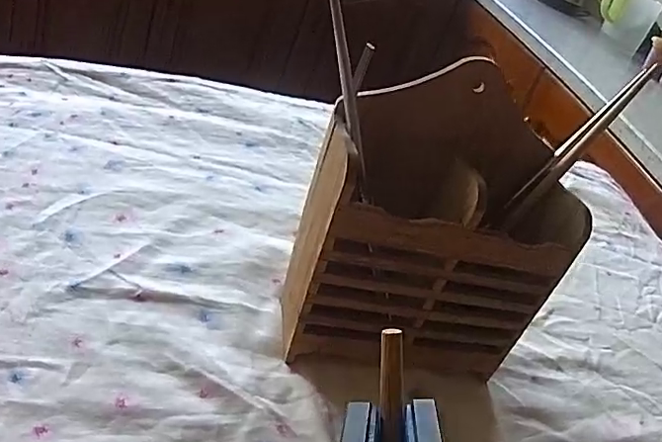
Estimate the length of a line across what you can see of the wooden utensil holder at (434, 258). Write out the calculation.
Physical size ≈ 19.1 cm
Opposite edges: (411, 365), (488, 58)
Apparent size = sqrt((488 - 411)^2 + (365 - 58)^2) = 317 px
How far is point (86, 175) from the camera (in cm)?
42.1
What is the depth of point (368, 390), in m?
0.36
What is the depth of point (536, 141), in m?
0.36
